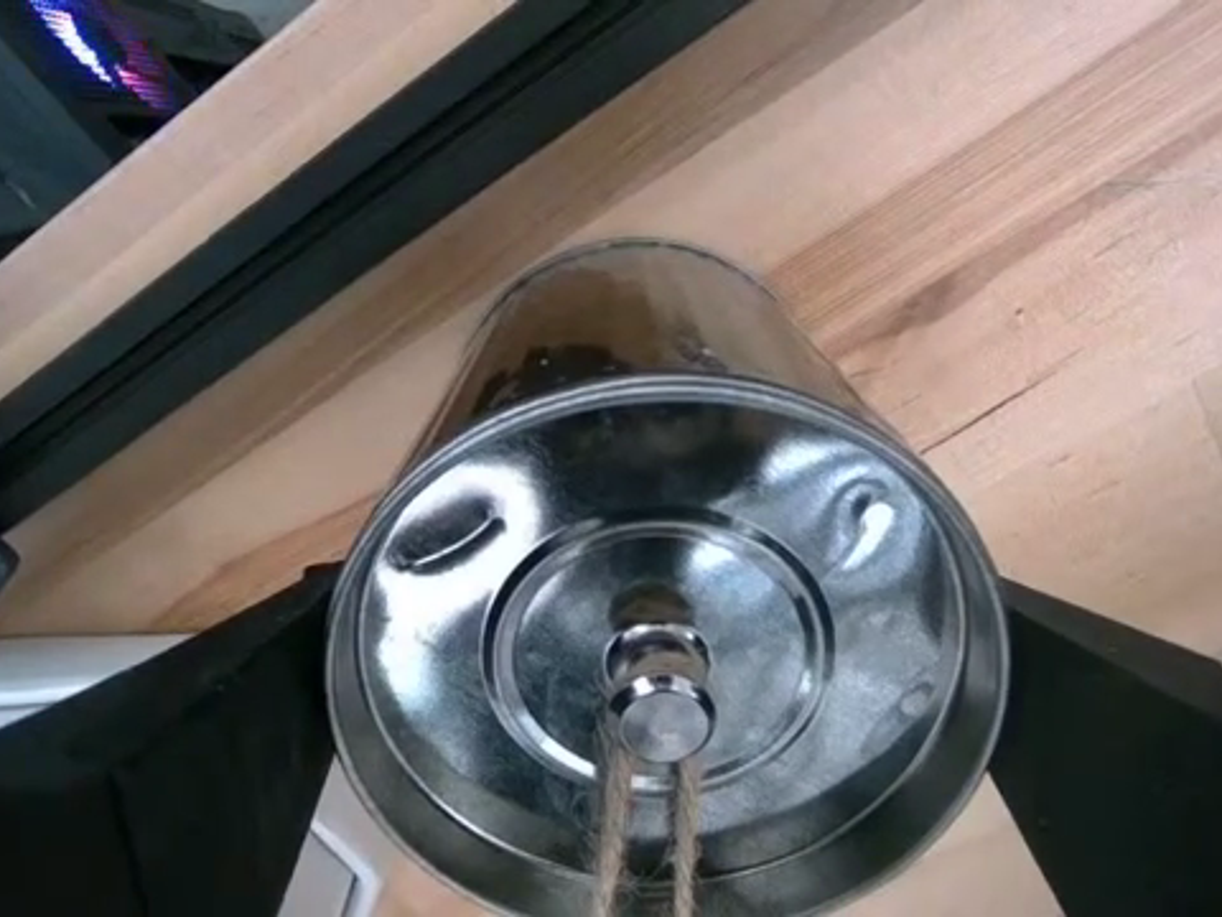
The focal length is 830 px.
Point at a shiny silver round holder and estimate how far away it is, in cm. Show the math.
Position in the image: (668, 561)
Endpoints: (409, 467), (969, 796)
Size in the image = sqrt((969 - 409)^2 + (796 - 467)^2) = 649 px
Actual size: about 7.1 cm
Depth = focal length * actual size / size in the image = 830 * 7.1 / 649 = 9.1 cm
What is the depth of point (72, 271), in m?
0.161
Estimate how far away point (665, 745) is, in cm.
8.1
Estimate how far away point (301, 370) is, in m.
0.168
